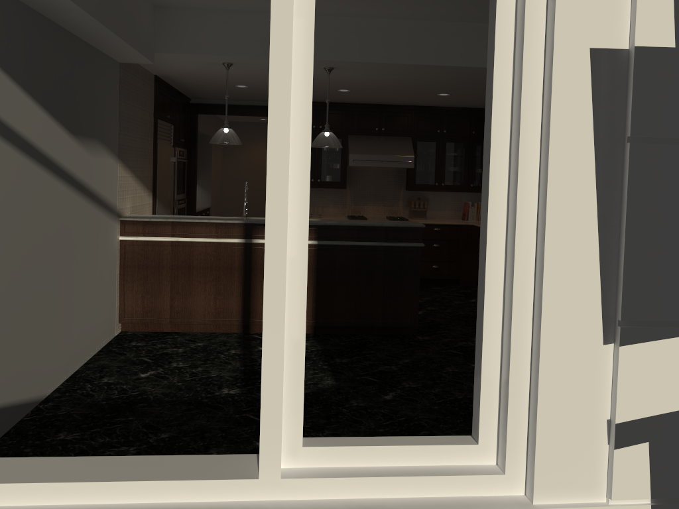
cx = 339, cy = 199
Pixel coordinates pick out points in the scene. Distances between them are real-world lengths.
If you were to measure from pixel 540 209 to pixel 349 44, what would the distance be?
157 inches

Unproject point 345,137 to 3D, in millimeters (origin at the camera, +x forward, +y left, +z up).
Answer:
(8530, -82, 899)

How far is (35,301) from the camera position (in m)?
3.70

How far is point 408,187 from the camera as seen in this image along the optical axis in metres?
8.73

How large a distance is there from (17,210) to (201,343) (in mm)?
2262

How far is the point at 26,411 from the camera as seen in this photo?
3611mm

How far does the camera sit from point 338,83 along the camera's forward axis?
671cm

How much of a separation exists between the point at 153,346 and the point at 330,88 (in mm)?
3670

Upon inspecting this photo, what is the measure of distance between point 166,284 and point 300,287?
4048 mm

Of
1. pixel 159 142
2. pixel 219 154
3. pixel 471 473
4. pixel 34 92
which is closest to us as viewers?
pixel 471 473

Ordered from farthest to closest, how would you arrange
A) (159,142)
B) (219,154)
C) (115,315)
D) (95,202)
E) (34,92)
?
(219,154) → (159,142) → (115,315) → (95,202) → (34,92)

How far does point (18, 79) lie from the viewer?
3393 mm

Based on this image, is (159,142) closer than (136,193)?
No

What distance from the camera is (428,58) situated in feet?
17.9

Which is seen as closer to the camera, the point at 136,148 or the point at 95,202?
the point at 95,202

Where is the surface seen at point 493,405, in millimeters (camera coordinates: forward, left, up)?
(1818, -477, -640)

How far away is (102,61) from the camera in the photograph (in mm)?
4811

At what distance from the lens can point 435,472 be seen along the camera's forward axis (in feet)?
5.79

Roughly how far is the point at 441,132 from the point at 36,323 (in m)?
6.24

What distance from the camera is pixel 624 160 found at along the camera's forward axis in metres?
1.70

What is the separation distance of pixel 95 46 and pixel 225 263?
2181 mm

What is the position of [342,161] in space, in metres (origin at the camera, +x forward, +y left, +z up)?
(8.54, -0.04, 0.55)

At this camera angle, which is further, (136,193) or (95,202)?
(136,193)
